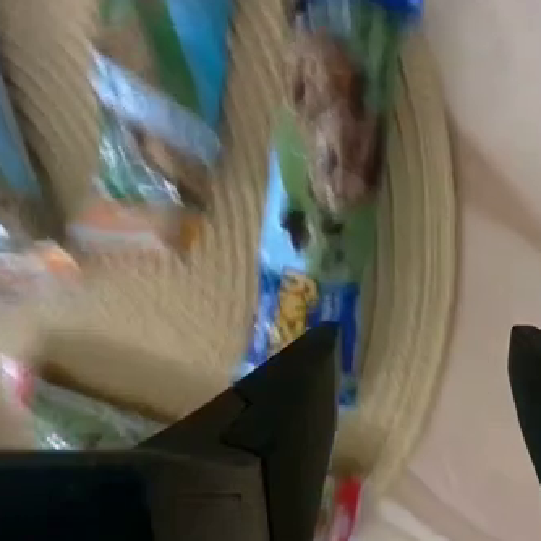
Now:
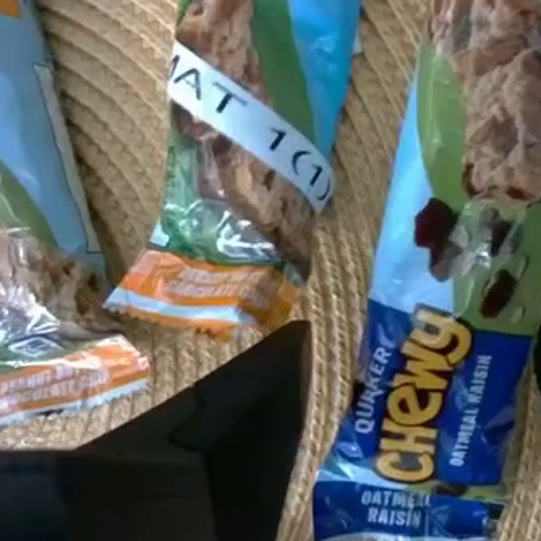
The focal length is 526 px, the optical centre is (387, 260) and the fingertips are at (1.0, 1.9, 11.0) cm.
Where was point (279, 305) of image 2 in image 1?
[185, 230]
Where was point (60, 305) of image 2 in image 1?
[9, 219]
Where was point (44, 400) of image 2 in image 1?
out of view
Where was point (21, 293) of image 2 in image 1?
out of view
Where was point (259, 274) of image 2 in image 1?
[170, 211]
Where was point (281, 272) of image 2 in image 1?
[185, 210]
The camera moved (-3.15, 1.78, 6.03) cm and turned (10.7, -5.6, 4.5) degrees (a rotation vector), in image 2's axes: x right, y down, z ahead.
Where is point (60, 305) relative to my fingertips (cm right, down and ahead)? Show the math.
In image 1: (9, 219)
Lens distortion: small
Corrected for the turn = (9, 219) rotated by (-10.7, 5.6, -4.5) degrees = (81, 343)
Disparity in y = 343 - 305 = 38 px
Pixels from centre = 343 - 260 = 83 px
Depth = (focal length * move down - pixels from centre * move ahead) / disparity = (526 * 1.78 - 83 * 6.03) / 38 = (936.28 - 500.49) / 38 = 435.79 / 38 = 11.5 cm
Right of the camera = (x - centre x) * depth / focal length = (60 - 387) * 11.5 / 526 = -7.1 cm
Down from the camera = (y - centre y) * depth / focal length = (305 - 260) * 11.5 / 526 = 1.0 cm
Offset = (right, down, depth) - fingertips = (-7.1, 1.0, 11.5) - (1.0, 1.9, 11.0) = (-8.1, -0.9, 0.5) cm
Between the fingers? no
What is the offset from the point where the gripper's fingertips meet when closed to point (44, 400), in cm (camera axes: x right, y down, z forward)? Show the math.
In image 1: out of view, so can't triangulate
Depth ≈ 12.2 cm
Right of the camera ≈ -8.1 cm
Down from the camera ≈ 3.3 cm
Offset = (right, down, depth) - fingertips = (-8.1, 3.3, 12.2) - (1.0, 1.9, 11.0) = (-9.1, 1.4, 1.2) cm
Between the fingers? no
